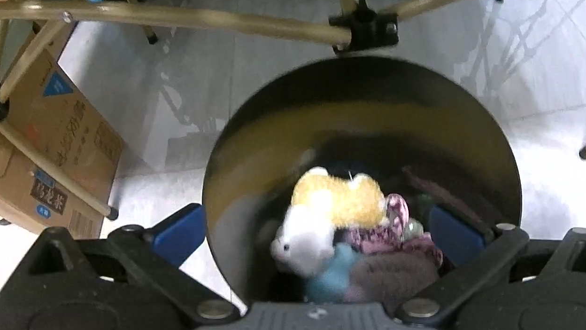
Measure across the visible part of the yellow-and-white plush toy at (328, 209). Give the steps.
Actual size ≈ 13.5 cm
Opposite edges: (271, 254), (371, 178)
Size in the image = √((371 - 271)² + (254 - 178)²) = 126 px
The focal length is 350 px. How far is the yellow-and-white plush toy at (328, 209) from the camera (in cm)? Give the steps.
Depth = focal length × actual size / size in the image = 350 × 13.5 / 126 = 37.5 cm
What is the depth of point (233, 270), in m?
0.217
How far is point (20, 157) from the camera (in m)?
0.330
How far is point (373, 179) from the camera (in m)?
0.390
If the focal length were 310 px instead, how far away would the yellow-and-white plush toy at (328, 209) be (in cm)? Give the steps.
Depth = focal length × actual size / size in the image = 310 × 13.5 / 126 = 33.2 cm
